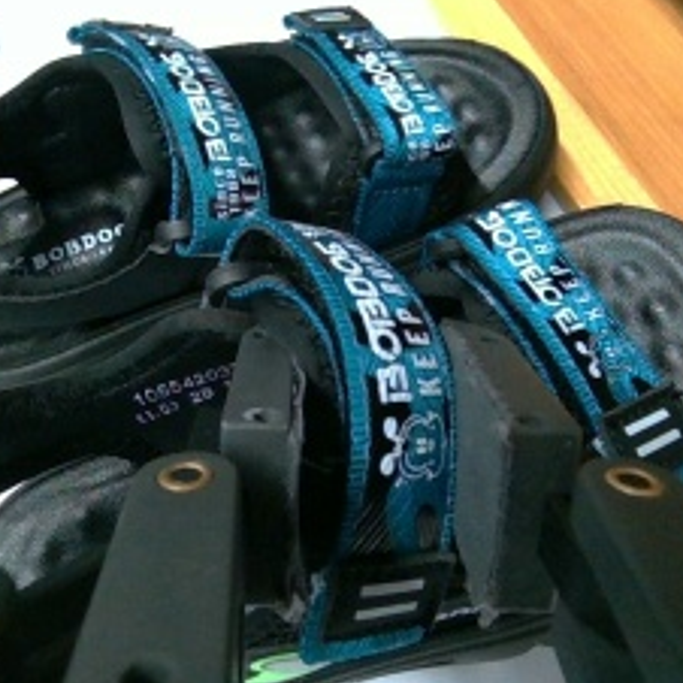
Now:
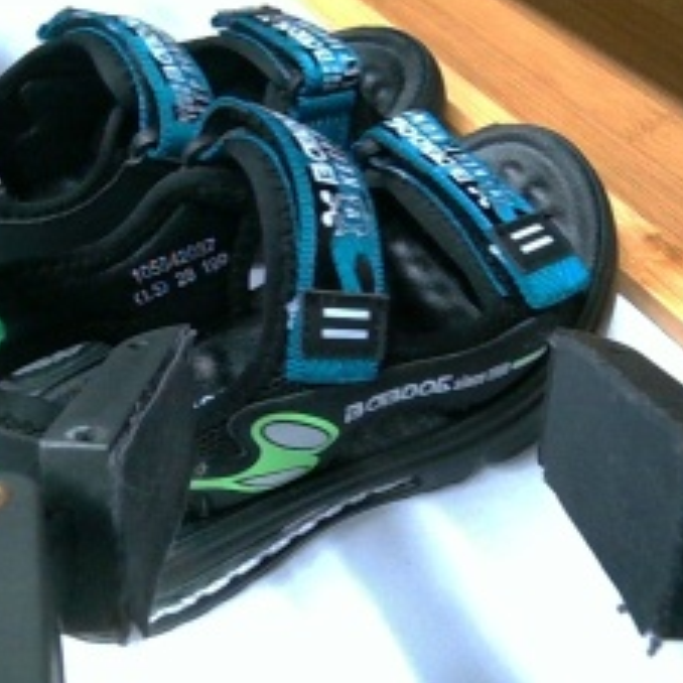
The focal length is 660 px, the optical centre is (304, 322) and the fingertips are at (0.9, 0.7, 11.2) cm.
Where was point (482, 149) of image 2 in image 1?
[594, 234]
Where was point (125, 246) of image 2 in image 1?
[125, 374]
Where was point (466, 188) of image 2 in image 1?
[574, 344]
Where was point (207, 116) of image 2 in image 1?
[244, 230]
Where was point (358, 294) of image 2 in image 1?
[414, 560]
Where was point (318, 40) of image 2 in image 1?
[410, 98]
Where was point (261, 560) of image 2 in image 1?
out of view
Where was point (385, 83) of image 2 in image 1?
[485, 129]
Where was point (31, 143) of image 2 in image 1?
[59, 148]
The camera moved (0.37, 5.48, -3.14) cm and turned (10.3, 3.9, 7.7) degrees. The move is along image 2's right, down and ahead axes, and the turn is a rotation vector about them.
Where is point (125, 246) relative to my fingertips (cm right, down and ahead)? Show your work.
Same point in image 1: (125, 374)
Lens distortion: small
Without the rotation = (125, 374) rotated by (-10.3, -3.9, -7.7) degrees = (86, 527)
Shift in y = 527 − 246 = 281 px
Pixels from centre = 527 − 322 = 205 px
Depth = (focal length × move down − pixels from centre × move ahead) ÷ shift = (660 × 5.48 − 205 × (-3.14)) ÷ 281 = (3616.8 − (-643.7)) ÷ 281 = 4260.5 ÷ 281 = 15.2 cm
Right of the camera = (x − centre x) × depth ÷ focal length = (125 − 304) × 15.2 ÷ 660 = -4.1 cm
Down from the camera = (y − centre y) × depth ÷ focal length = (246 − 322) × 15.2 ÷ 660 = -1.8 cm
From the fingertips = (right, down, depth) − fingertips = (-4.1, -1.8, 15.2) − (0.9, 0.7, 11.2) = (-5.0, -2.5, 4.0) cm
Between the fingers? no
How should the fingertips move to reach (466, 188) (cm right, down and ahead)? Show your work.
Same point in image 1: (574, 344)
Lens distortion: small
Without the rotation = (574, 344) rotated by (-10.3, -3.9, -7.7) degrees = (536, 429)
Shift in y = 429 − 188 = 241 px
Pixels from centre = 429 − 322 = 107 px
Depth = (focal length × move down − pixels from centre × move ahead) ÷ shift = (660 × 5.48 − 107 × (-3.14)) ÷ 241 = (3616.8 − (-335.98)) ÷ 241 = 3952.78 ÷ 241 = 16.4 cm
Right of the camera = (x − centre x) × depth ÷ focal length = (466 − 304) × 16.4 ÷ 660 = 4.0 cm
Down from the camera = (y − centre y) × depth ÷ focal length = (188 − 322) × 16.4 ÷ 660 = -3.3 cm
From the fingertips = (right, down, depth) − fingertips = (4.0, -3.3, 16.4) − (0.9, 0.7, 11.2) = (3.1, -4.0, 5.2) cm
Between the fingers? no
